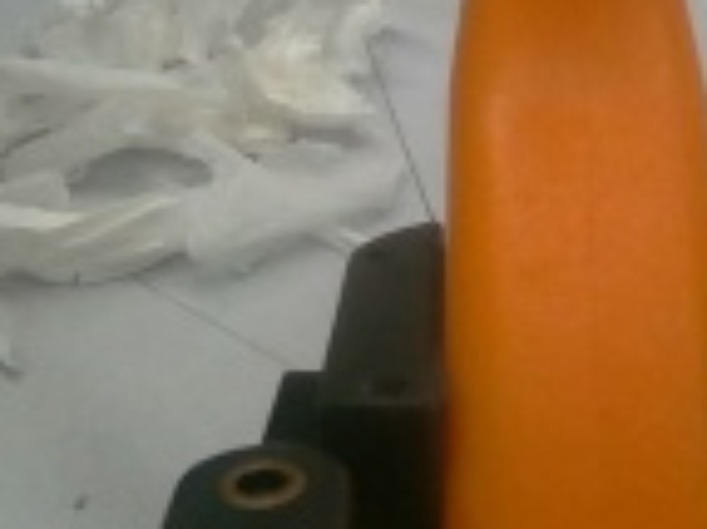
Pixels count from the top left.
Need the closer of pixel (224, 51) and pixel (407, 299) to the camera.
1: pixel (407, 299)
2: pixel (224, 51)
1
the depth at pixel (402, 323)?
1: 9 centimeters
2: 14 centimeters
1
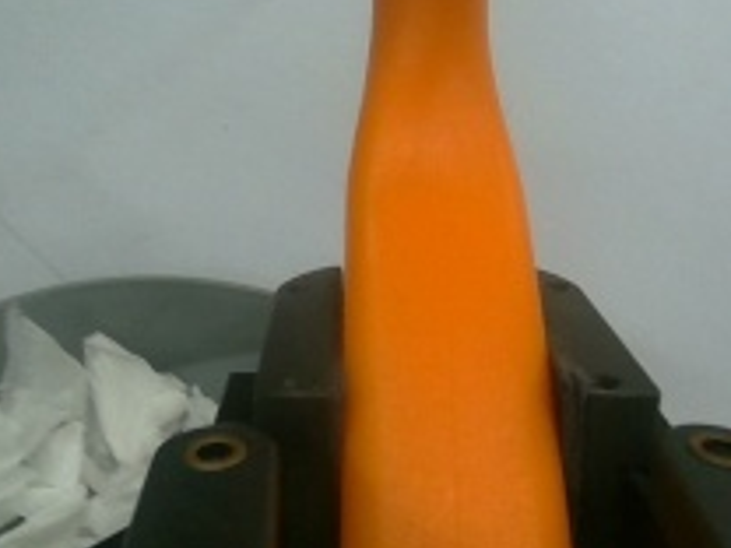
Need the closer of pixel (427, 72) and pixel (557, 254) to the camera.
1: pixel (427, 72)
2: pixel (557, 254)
1
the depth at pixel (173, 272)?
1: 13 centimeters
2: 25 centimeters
2
